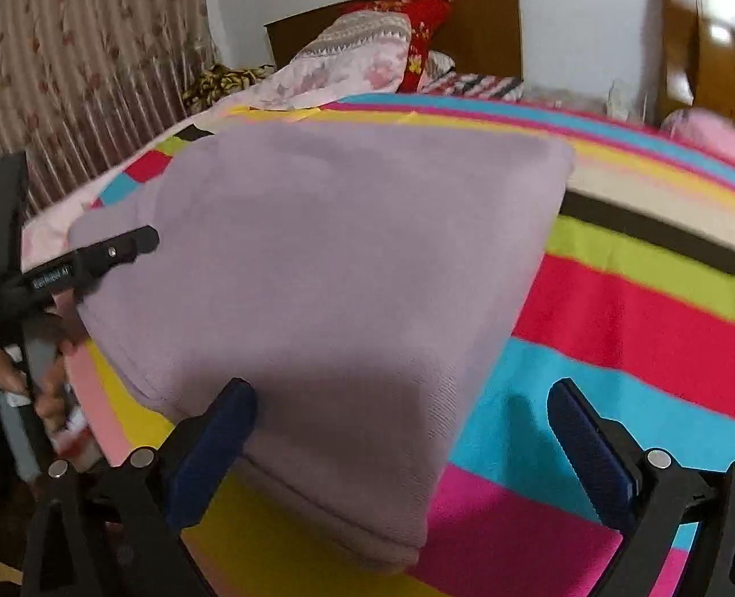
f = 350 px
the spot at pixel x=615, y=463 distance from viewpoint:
6.2 cm.
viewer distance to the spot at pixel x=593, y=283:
18.3 cm.
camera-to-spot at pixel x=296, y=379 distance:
12.2 cm.
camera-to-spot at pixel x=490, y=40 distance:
113.2 cm.
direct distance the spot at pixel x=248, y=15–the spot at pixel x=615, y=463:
253.1 cm.
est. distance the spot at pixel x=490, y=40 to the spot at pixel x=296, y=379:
159.8 cm.
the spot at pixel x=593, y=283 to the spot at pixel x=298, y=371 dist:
17.6 cm.
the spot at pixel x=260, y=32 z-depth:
167.7 cm.
